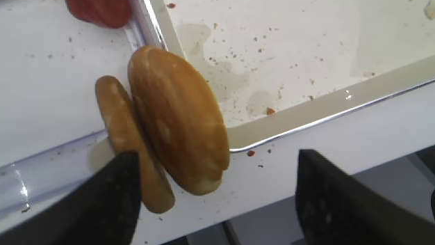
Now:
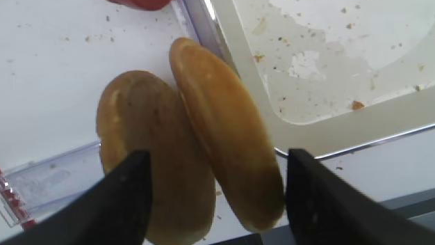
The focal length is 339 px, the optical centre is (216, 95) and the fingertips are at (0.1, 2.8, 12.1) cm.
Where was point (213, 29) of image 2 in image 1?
[160, 46]
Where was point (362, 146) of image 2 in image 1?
[275, 137]
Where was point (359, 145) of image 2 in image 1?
[275, 136]
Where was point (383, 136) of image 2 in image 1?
[290, 129]
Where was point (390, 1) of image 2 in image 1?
[286, 34]
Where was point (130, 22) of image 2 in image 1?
[90, 43]
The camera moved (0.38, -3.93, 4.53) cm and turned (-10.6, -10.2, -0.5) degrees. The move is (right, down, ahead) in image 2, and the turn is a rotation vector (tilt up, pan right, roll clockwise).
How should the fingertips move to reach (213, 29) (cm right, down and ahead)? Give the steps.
Same point in image 1: (160, 46)
Lens distortion: small
Corrected for the turn = (160, 46) rotated by (10.6, 10.2, 0.5) degrees = (221, -20)
Shift in y = -20 - 29 = -49 px
Pixels from centre = -20 - 95 = -115 px
Depth = (focal length × move down - pixels from centre × move ahead) / shift = (339 × (-3.93) - (-115) × 4.53) / (-49) = (-1332.27 - (-520.95)) / (-49) = -811.32 / (-49) = 16.6 cm
Right of the camera = (x - centre x) × depth / focal length = (213 - 216) × 16.6 / 339 = -0.1 cm
Down from the camera = (y - centre y) × depth / focal length = (29 - 95) × 16.6 / 339 = -3.2 cm
From the fingertips = (right, down, depth) - fingertips = (-0.1, -3.2, 16.6) - (0.1, 2.8, 12.1) = (-0.2, -6.0, 4.5) cm
Is that point where the fingertips would close? no
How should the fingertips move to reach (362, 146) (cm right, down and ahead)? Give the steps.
Same point in image 1: (275, 137)
Lens distortion: small
Corrected for the turn = (275, 137) rotated by (10.6, 10.2, 0.5) degrees = (339, 75)
Shift in y = 75 - 146 = -71 px
Pixels from centre = 75 - 95 = -20 px
Depth = (focal length × move down - pixels from centre × move ahead) / shift = (339 × (-3.93) - (-20) × 4.53) / (-71) = (-1332.27 - (-90.6)) / (-71) = -1241.67 / (-71) = 17.5 cm
Right of the camera = (x - centre x) × depth / focal length = (362 - 216) × 17.5 / 339 = 7.5 cm
Down from the camera = (y - centre y) × depth / focal length = (146 - 95) × 17.5 / 339 = 2.6 cm
From the fingertips = (right, down, depth) - fingertips = (7.5, 2.6, 17.5) - (0.1, 2.8, 12.1) = (7.4, -0.2, 5.4) cm
Is that point where the fingertips would close? no
